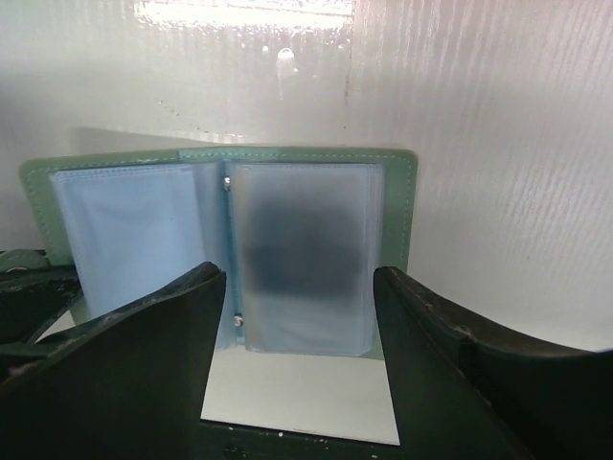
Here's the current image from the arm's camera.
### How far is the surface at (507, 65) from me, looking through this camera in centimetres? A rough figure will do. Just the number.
14

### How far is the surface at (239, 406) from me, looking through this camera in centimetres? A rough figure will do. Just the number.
22

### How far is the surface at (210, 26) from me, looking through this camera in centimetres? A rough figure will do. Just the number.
15

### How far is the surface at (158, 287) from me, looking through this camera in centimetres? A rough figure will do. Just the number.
17

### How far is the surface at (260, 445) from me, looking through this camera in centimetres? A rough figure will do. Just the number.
23

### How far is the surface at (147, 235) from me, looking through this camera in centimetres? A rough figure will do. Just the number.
16

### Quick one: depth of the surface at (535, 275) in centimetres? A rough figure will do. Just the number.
17

